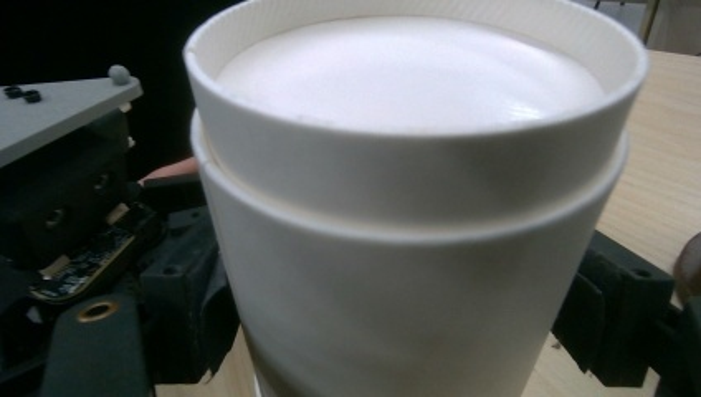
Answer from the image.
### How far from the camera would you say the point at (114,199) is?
Approx. 5.1 inches.

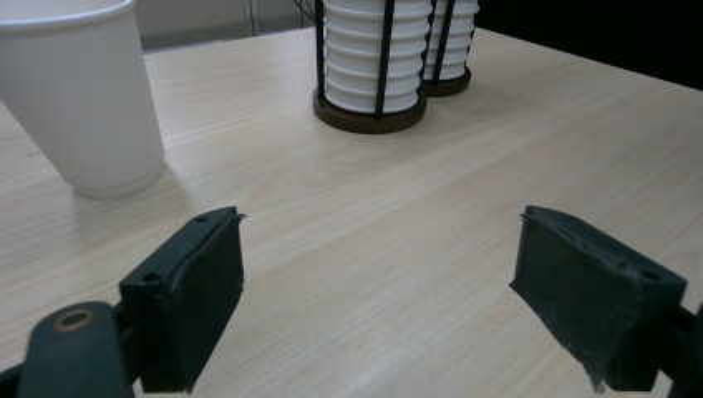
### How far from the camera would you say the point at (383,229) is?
Approx. 8.6 inches.

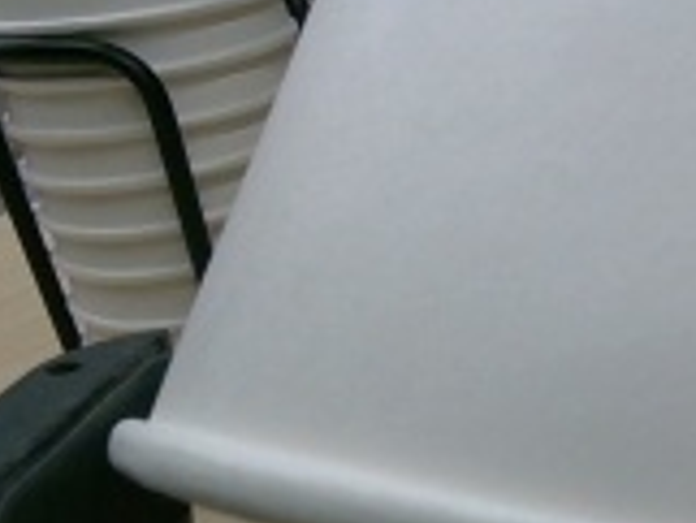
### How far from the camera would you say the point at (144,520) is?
Approx. 3.6 inches.

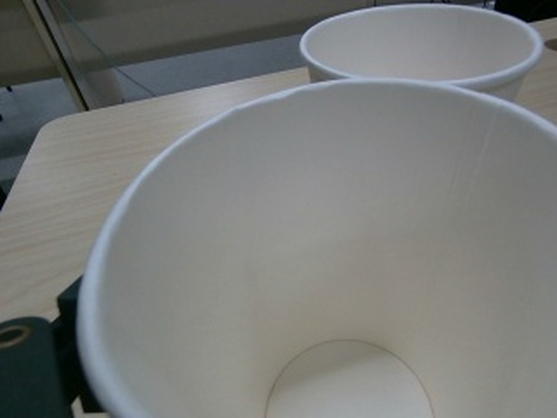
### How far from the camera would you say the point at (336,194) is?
Approx. 4.4 inches.

